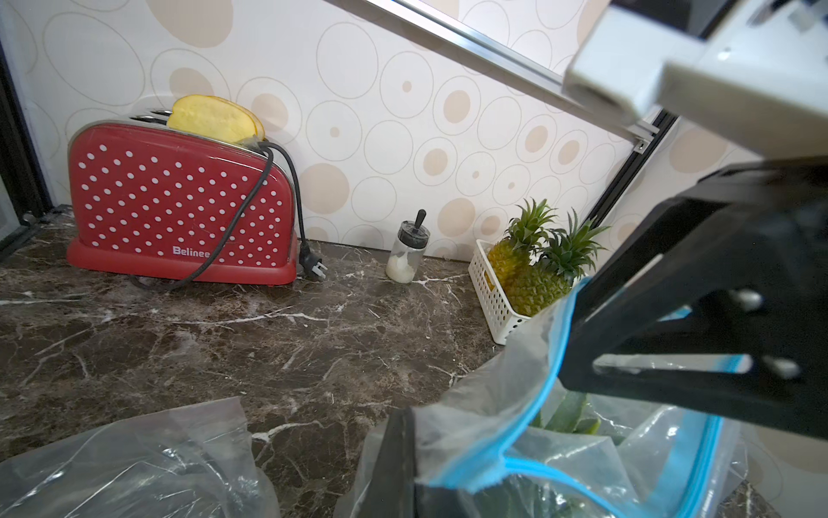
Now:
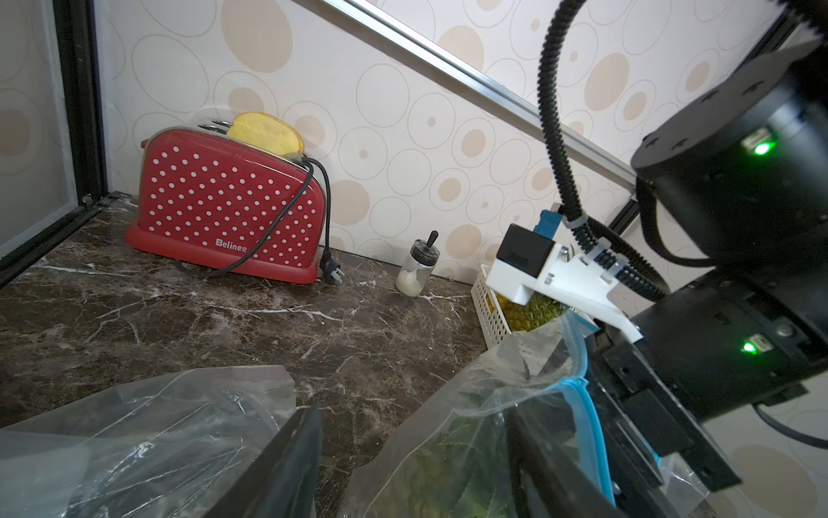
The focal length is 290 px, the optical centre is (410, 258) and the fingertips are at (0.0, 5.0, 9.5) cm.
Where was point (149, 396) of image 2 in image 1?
[59, 464]
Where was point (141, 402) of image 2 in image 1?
[48, 473]
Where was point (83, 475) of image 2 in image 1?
out of view
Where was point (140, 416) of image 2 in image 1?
[46, 493]
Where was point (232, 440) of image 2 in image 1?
[182, 495]
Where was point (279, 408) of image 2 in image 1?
[231, 454]
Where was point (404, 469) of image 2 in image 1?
out of view
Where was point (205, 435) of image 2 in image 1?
[145, 496]
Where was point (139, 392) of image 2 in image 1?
[43, 462]
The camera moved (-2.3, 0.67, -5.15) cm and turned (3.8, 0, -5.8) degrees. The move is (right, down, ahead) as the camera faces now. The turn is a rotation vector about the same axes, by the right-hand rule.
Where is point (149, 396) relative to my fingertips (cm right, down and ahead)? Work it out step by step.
Match in image 1: (59, 464)
Lens distortion: small
Corrected for the turn = (59, 464) rotated by (-3.8, 0, 5.8) degrees = (21, 455)
Shift in x = 21 − 149 = -128 px
Pixels from centre = 21 − 410 = -389 px
Depth = (focal length × move right − pixels from centre × move ahead) ÷ shift = (290 × (-2.3) − (-389) × (-5.15)) ÷ (-128) = (-667 − 2003.35) ÷ (-128) = -2670.35 ÷ (-128) = 20.9 cm
Right of the camera ≈ -18.8 cm
Down from the camera ≈ 9.4 cm
Offset = (right, down, depth) − fingertips = (-18.8, 9.4, 20.9) − (0.0, 5.0, 9.5) = (-18.8, 4.4, 11.4) cm
Would the fingertips close on that exact spot? no
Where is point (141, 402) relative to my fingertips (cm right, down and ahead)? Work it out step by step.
Match in image 1: (48, 473)
Lens distortion: small
Corrected for the turn = (48, 473) rotated by (-3.8, 0, 5.8) degrees = (8, 464)
Shift in x = 8 − 141 = -133 px
Pixels from centre = 8 − 410 = -402 px
Depth = (focal length × move right − pixels from centre × move ahead) ÷ shift = (290 × (-2.3) − (-402) × (-5.15)) ÷ (-133) = (-667 − 2070.3) ÷ (-133) = -2737.3 ÷ (-133) = 20.6 cm
Right of the camera ≈ -19.2 cm
Down from the camera ≈ 9.6 cm
Offset = (right, down, depth) − fingertips = (-19.2, 9.6, 20.6) − (0.0, 5.0, 9.5) = (-19.2, 4.6, 11.1) cm
Would the fingertips close on that exact spot? no
